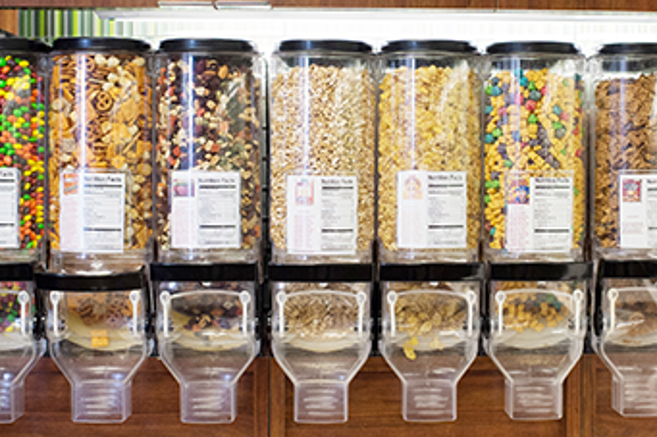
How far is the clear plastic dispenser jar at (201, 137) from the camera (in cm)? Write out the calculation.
Edge pixels: (208, 39), (208, 262)
Real size ≈ 36.7 cm
Apparent size = 262 - 39 = 223 px
Focal length ≈ 710 px
Distance from the camera = focal length · real size / apparent size = 710 · 36.7 / 223 = 116.8 cm
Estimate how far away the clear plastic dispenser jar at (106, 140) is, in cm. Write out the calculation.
Edge pixels: (100, 37), (99, 272)
Real size ≈ 38.8 cm
Apparent size = √((100 - 99)² + (272 - 37)²) = 235 px
Distance from the camera = focal length · real size / apparent size = 710 · 38.8 / 235 = 117.2 cm
